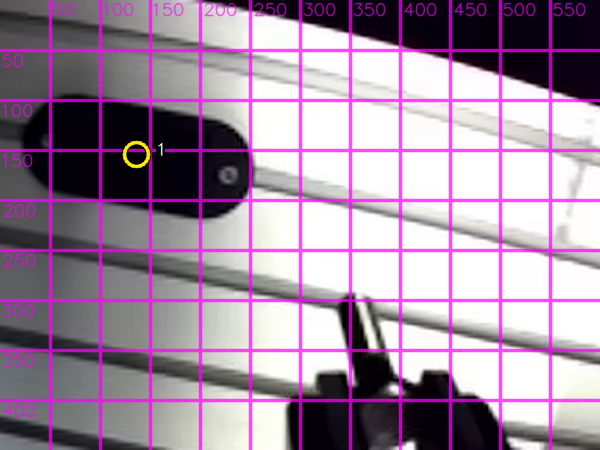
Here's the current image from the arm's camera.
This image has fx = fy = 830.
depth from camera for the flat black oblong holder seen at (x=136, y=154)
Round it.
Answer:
The depth is 36 centimeters.
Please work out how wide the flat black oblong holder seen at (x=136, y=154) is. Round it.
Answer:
I'd put it at 5 centimeters.
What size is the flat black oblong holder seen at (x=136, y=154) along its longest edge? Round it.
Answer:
About 11 centimeters, I think.
